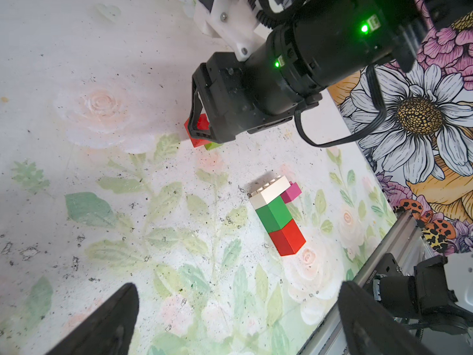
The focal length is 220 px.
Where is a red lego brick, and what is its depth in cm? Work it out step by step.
Position in the image: (288, 239)
Endpoints: (275, 247), (300, 232)
Size in the image = √((300 - 275)² + (247 - 232)²) = 29 px
True size ≈ 4.3 cm
Distance = focal length × true size / size in the image = 220 × 4.3 / 29 = 32.6 cm
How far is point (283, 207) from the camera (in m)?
0.333
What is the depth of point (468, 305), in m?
0.285
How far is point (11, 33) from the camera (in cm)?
25.5
